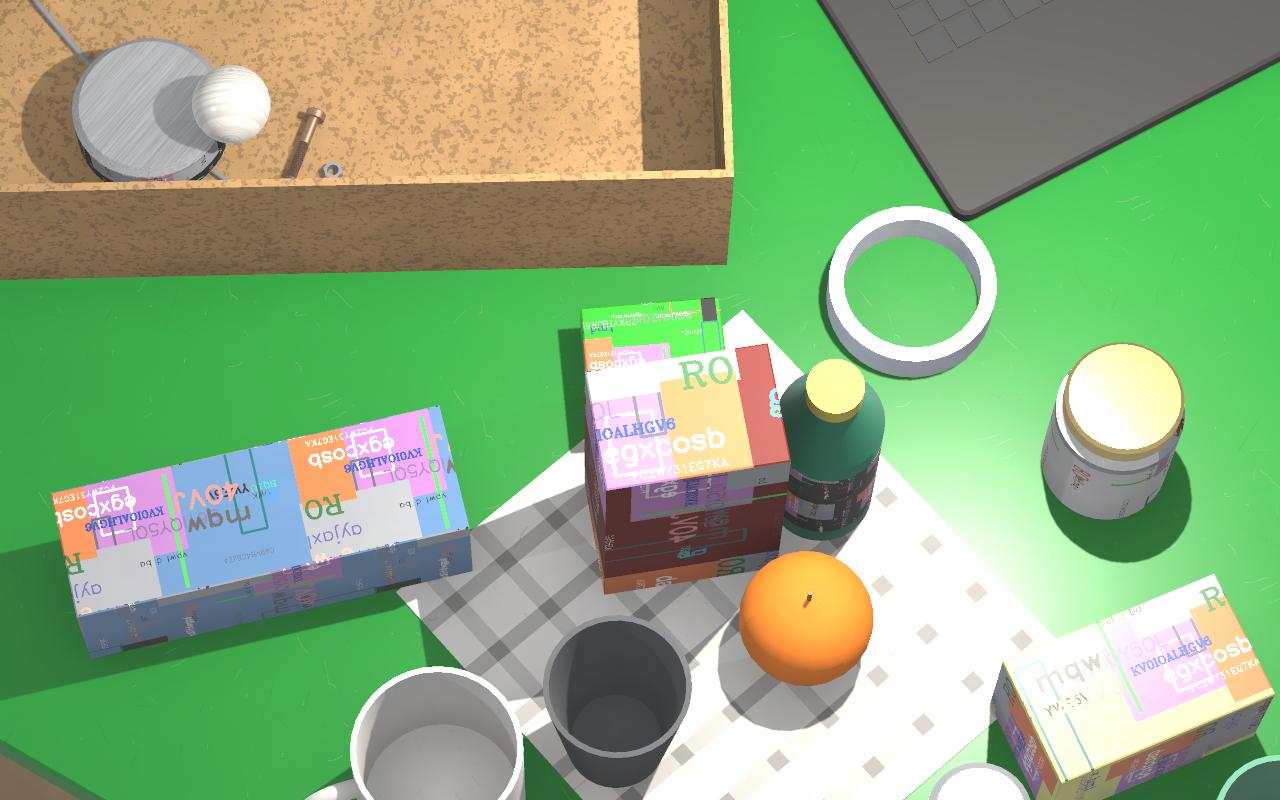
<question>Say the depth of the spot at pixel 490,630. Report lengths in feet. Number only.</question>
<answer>7.6</answer>
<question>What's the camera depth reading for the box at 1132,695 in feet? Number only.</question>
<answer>7.3</answer>
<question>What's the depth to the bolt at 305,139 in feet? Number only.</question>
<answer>7.9</answer>
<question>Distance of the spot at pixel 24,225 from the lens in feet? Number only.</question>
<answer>7.6</answer>
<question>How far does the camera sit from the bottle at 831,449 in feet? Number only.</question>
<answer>7.3</answer>
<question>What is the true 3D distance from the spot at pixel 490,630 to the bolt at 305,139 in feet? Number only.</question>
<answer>1.0</answer>
